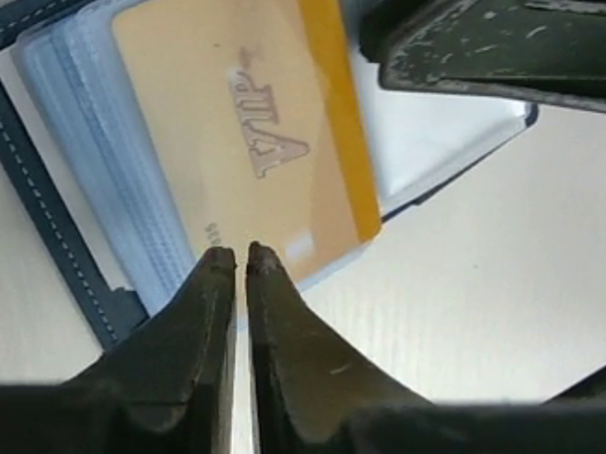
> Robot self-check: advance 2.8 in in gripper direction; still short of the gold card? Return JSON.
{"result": false}
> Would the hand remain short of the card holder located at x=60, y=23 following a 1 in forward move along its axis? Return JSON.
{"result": true}
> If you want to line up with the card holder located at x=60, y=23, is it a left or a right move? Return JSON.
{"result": "left"}
